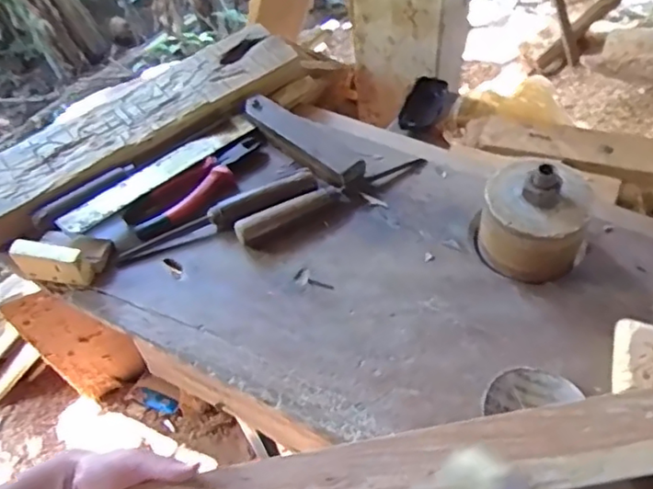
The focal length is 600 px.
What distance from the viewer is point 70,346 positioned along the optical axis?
1.259 m

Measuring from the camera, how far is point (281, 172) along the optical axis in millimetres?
729

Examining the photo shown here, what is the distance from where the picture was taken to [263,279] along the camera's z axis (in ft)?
2.132

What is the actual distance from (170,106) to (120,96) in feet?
0.254

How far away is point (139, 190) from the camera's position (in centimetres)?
71.7

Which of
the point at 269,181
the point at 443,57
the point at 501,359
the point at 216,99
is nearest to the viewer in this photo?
the point at 501,359

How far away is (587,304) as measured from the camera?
0.587 metres

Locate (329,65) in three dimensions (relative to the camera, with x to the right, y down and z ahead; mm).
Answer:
(5, -289, 977)

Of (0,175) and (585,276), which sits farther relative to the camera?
(0,175)

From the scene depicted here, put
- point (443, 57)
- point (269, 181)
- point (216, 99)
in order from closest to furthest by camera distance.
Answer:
point (269, 181)
point (216, 99)
point (443, 57)

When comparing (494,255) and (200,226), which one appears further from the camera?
(200,226)

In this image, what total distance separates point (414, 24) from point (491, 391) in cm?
60.0

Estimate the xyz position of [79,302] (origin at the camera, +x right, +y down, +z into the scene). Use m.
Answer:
(-0.269, 0.064, 0.659)

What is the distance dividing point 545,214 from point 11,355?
160.4 cm

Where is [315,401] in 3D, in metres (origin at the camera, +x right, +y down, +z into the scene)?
(-0.010, 0.145, 0.558)

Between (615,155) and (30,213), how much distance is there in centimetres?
70.5

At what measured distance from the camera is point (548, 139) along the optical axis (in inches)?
31.36

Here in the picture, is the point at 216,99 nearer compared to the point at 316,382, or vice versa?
the point at 316,382

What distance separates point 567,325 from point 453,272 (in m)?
0.121

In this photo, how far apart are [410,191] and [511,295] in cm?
17.6

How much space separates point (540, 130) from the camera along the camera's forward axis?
2.642 ft

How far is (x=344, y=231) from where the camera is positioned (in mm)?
674

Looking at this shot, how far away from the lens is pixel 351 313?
24.02 inches
